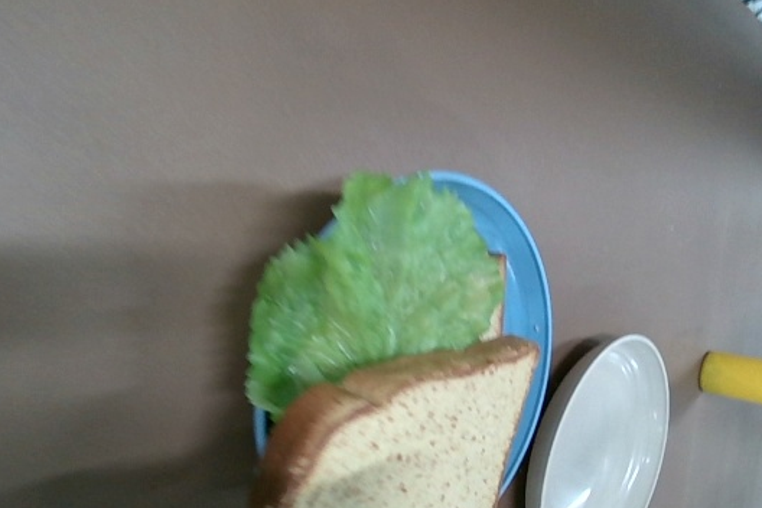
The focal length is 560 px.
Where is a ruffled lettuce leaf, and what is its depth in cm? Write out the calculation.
Pixel: (403, 277)
Endpoints: (251, 321), (477, 234)
Size in the image = √((477 − 251)² + (321 − 234)²) = 242 px
Actual size ≈ 9.7 cm
Distance from the camera = focal length × actual size ÷ size in the image = 560 × 9.7 ÷ 242 = 22.4 cm
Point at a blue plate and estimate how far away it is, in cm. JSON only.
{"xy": [528, 313], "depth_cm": 34.1}
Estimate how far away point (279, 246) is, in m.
0.240
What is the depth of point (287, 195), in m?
0.239
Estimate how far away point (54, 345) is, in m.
0.187
